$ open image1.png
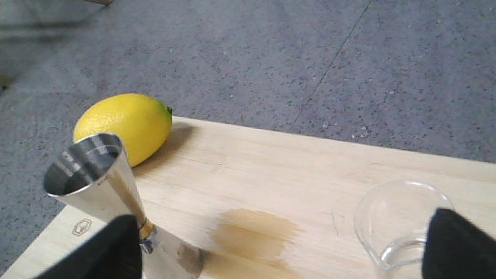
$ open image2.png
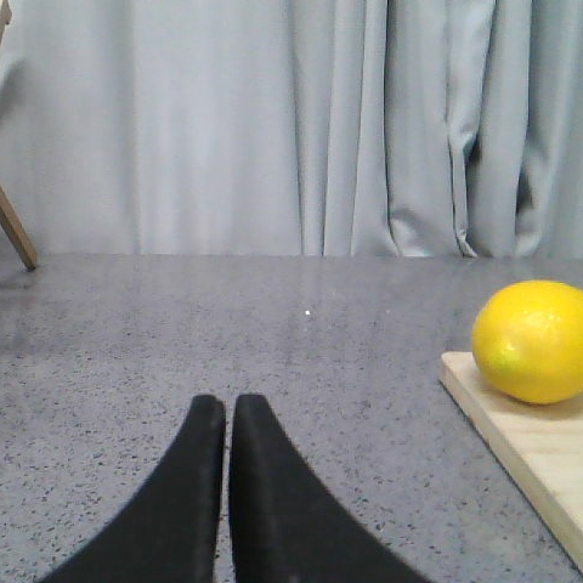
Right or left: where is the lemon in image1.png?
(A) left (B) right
(A) left
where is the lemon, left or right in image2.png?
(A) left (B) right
(B) right
